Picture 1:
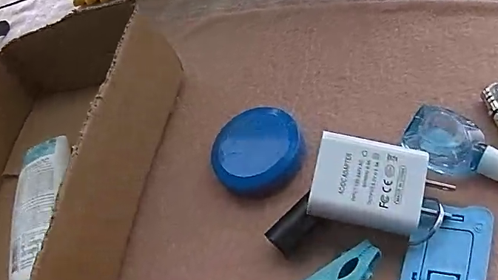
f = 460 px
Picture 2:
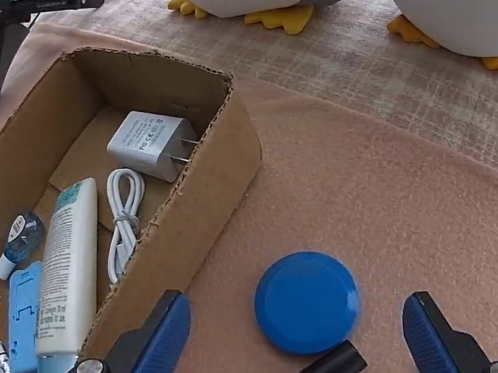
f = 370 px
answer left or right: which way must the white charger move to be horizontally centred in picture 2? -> Right
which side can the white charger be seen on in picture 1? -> Right
